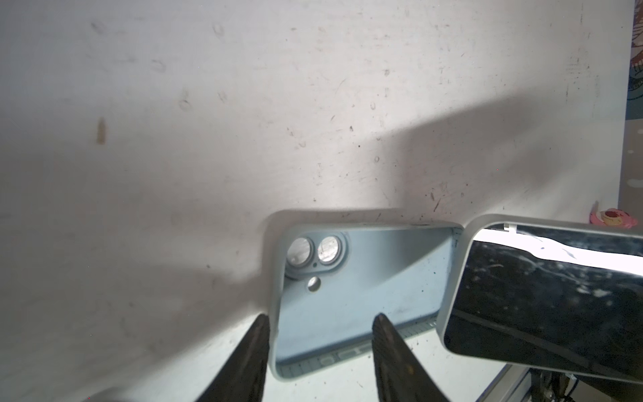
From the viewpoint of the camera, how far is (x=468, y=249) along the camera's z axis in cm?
11.2

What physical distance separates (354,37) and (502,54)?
152mm

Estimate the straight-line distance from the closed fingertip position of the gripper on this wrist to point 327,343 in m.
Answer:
0.05

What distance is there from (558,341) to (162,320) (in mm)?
189

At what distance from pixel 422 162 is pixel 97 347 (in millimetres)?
181

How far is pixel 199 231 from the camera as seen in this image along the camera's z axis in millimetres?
95

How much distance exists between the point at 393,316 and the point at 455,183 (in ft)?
0.34

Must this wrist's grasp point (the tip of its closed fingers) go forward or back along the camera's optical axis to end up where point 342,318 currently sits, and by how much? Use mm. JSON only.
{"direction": "forward", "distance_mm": 43}

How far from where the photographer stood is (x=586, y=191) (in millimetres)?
321

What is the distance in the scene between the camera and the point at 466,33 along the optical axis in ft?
0.53

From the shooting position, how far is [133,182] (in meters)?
0.08

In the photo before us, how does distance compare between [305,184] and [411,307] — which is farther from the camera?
[411,307]

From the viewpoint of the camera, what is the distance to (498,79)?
18.6 centimetres

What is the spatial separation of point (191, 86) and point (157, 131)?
0.02m

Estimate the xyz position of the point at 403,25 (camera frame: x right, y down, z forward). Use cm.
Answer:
(4.9, -9.3, 13.2)

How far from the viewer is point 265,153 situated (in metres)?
0.10

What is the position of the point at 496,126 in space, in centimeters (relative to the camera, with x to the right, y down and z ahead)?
(14.9, -5.5, 19.1)

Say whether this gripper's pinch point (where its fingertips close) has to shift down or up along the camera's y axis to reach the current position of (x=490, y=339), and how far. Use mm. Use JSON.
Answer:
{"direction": "down", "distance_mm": 20}

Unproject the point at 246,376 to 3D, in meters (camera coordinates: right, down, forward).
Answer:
(-0.022, 0.050, 0.066)

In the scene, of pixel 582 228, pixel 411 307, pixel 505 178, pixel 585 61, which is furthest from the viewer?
pixel 585 61

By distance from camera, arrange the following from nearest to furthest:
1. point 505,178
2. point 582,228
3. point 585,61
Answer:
point 582,228
point 505,178
point 585,61

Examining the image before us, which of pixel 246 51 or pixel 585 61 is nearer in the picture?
pixel 246 51

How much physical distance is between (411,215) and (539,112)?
0.655 feet

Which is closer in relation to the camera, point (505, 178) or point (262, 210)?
point (262, 210)

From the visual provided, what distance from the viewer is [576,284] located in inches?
4.29

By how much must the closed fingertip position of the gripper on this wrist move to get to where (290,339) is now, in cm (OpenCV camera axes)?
(-1.5, 2.1, 2.8)

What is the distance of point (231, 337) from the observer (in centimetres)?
10.7
